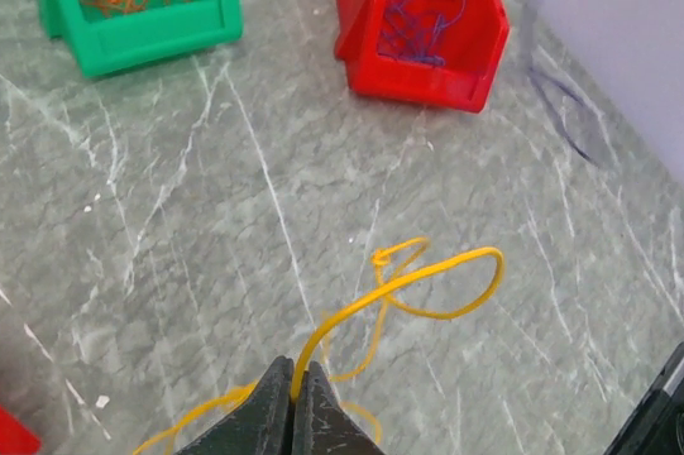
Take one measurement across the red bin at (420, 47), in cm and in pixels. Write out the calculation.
Physical size ≈ 13.4 cm
Opposite edges: (336, 56), (501, 56)
Size in the image = 501 − 336 = 165 px
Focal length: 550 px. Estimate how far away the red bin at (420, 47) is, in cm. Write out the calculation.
Depth = focal length × physical size ÷ size in the image = 550 × 13.4 ÷ 165 = 44.7 cm
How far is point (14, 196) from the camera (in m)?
0.327
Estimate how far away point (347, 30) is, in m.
0.434
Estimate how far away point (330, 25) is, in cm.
47.2
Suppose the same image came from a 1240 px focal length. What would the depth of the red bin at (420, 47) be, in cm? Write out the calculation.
Depth = focal length × physical size ÷ size in the image = 1240 × 13.4 ÷ 165 = 100.7 cm
